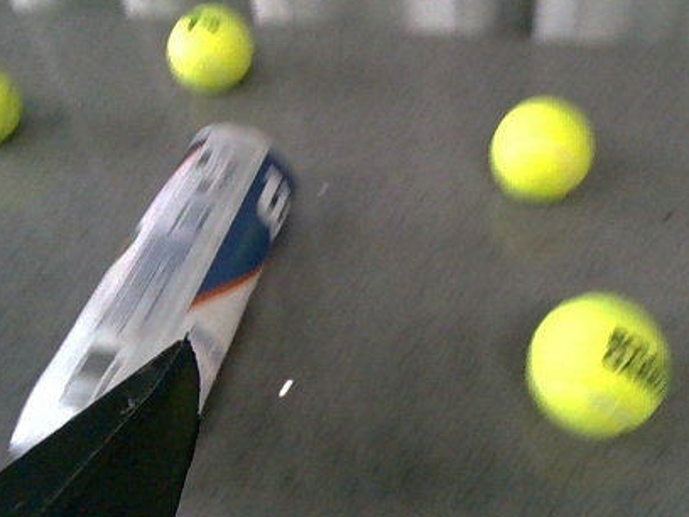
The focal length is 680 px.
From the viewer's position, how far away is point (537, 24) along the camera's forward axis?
0.621 meters

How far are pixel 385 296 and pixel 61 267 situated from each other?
224 millimetres

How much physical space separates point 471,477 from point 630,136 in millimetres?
306

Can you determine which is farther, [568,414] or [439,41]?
[439,41]

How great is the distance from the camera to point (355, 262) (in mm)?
446

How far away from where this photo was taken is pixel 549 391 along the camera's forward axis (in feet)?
1.053

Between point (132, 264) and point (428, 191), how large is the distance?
215mm

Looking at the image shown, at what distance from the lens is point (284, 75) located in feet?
2.024

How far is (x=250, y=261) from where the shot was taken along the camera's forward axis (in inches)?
15.37

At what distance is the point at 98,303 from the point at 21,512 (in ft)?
0.974

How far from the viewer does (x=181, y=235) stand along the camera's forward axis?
0.374 meters

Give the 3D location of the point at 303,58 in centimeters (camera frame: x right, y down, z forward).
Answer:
(-3.9, -19.1, 63.5)

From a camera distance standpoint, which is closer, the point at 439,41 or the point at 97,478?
the point at 97,478

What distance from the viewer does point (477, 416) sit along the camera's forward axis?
359 millimetres

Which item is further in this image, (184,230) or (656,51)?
(656,51)

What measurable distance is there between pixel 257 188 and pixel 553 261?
0.629 feet

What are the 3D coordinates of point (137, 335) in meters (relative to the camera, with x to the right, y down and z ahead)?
(-0.097, 0.036, 0.332)

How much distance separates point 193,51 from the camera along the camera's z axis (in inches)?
22.14

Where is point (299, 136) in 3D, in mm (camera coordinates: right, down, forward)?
(-36, -100, 550)

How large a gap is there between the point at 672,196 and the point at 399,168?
199mm

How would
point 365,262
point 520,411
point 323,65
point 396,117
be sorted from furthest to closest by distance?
point 323,65, point 396,117, point 365,262, point 520,411

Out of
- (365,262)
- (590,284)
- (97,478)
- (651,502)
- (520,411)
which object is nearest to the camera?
(97,478)

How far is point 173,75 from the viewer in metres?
0.635
